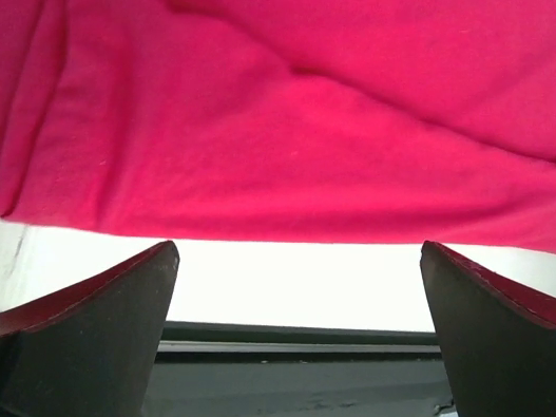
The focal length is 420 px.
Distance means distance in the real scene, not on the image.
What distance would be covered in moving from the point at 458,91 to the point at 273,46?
0.122 m

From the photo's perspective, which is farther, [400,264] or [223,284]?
[400,264]

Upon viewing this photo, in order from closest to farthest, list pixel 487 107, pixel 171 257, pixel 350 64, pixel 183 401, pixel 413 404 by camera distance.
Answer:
pixel 171 257, pixel 350 64, pixel 487 107, pixel 183 401, pixel 413 404

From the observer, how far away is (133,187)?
0.702 feet

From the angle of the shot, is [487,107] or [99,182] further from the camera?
[487,107]

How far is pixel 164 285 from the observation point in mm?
136

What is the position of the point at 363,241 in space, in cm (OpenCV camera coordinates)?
(6.0, 2.4, 29.3)

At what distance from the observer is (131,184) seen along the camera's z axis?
212mm

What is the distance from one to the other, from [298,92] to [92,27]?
0.325 feet

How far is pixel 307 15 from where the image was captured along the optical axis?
0.649 ft

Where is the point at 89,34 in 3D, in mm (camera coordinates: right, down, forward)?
(-78, -72, 172)

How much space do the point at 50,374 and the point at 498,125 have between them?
0.290 metres

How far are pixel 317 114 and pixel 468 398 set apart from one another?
0.164m

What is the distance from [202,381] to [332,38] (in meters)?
0.264

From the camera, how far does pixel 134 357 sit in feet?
0.372

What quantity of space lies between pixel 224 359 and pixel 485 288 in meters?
0.265

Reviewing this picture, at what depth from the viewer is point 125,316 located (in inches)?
4.23

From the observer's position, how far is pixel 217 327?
11.90 inches

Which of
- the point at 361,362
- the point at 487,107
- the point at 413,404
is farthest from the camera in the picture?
the point at 413,404

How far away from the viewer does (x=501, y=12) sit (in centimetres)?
22.3

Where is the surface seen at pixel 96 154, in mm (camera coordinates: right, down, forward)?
(-86, -25, 198)

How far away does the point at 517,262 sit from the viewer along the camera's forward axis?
1.316ft
